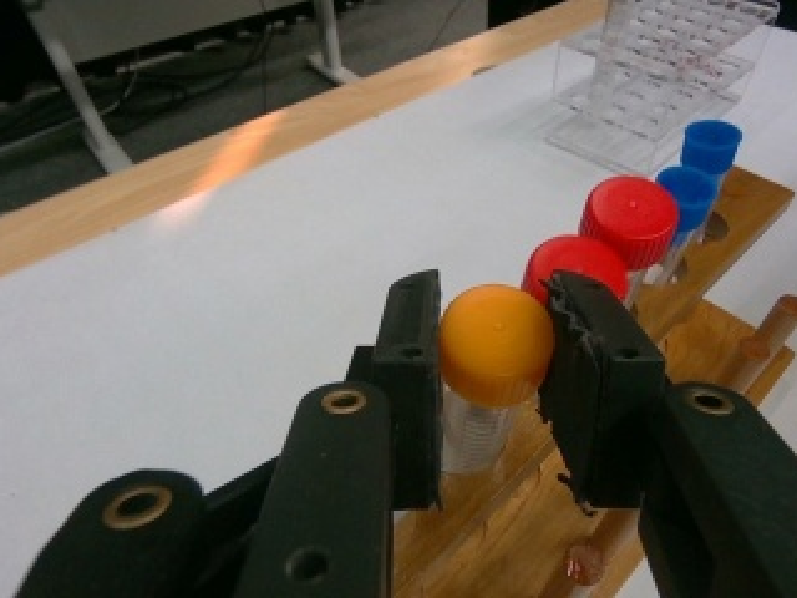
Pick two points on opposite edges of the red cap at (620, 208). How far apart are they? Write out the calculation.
Actual size ≈ 2.1 cm
Opposite edges: (593, 189), (668, 243)
Size in the image = √((668 - 593)² + (243 - 189)²) = 92 px
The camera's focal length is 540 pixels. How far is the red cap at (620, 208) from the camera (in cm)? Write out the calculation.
Depth = focal length × actual size / size in the image = 540 × 2.1 / 92 = 12.3 cm
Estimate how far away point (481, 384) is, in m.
0.09
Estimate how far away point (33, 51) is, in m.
1.69
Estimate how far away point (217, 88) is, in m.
1.81
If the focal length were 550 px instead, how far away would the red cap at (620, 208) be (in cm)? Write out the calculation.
Depth = focal length × actual size / size in the image = 550 × 2.1 / 92 = 12.6 cm
